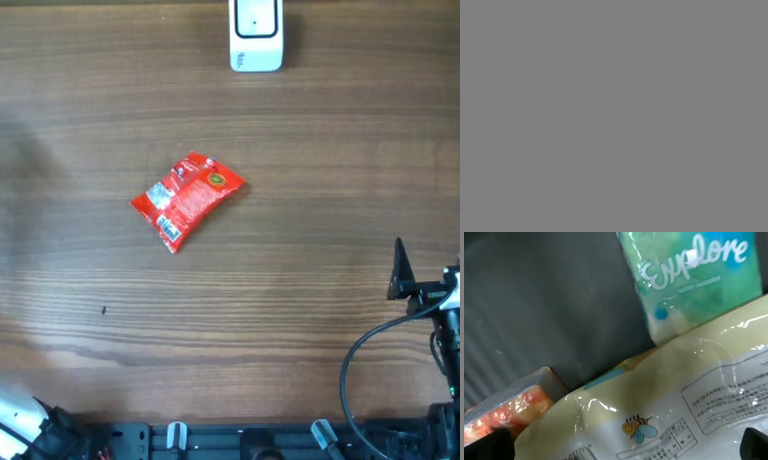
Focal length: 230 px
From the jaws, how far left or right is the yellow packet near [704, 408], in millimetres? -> 44 right
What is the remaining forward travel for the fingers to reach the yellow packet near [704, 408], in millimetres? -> 32
